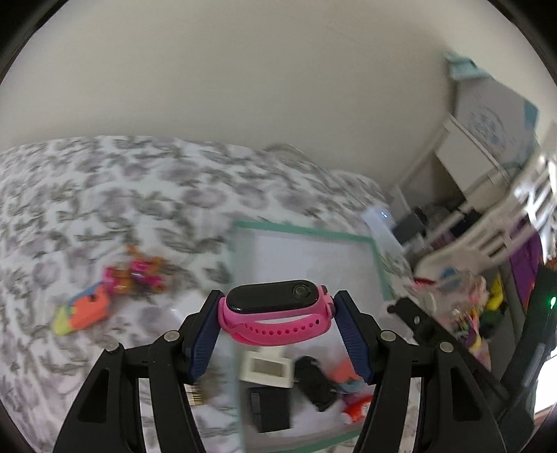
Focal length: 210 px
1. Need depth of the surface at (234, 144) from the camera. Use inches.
around 17.1 inches
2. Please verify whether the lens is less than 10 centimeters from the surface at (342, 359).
no
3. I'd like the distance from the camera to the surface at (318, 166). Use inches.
around 18.1 inches
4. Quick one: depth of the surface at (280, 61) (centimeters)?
around 29.6 centimeters
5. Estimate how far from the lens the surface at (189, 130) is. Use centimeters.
around 39.2 centimeters
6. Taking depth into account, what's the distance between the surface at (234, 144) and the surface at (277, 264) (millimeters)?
around 299 millimeters
